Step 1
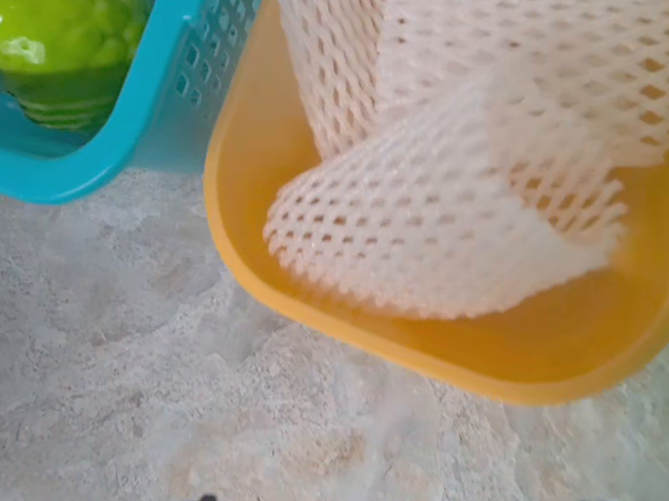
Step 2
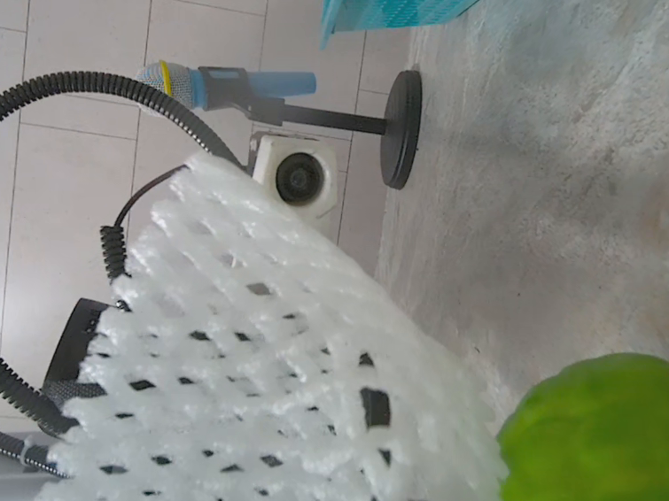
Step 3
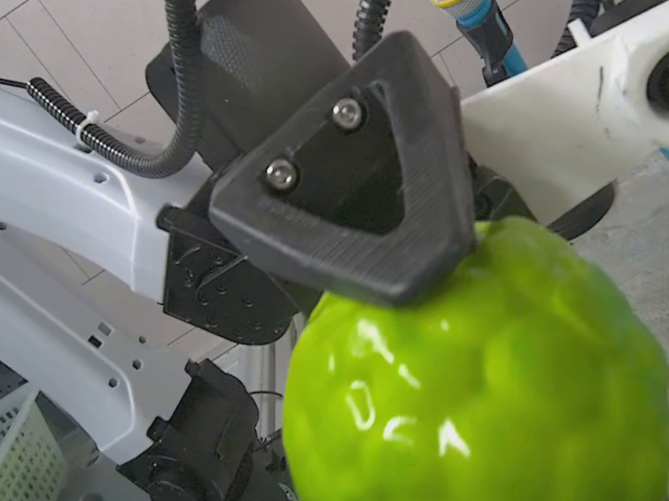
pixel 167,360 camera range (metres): 0.453
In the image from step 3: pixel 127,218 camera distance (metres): 0.293
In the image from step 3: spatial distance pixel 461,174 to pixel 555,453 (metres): 0.054
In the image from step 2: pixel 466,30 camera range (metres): 0.437
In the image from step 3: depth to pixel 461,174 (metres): 0.123
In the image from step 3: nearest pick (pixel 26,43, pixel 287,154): pixel 287,154
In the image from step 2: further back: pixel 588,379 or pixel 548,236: pixel 548,236
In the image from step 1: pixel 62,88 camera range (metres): 0.269
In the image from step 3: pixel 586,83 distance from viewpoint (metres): 0.170
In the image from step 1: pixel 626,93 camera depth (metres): 0.187
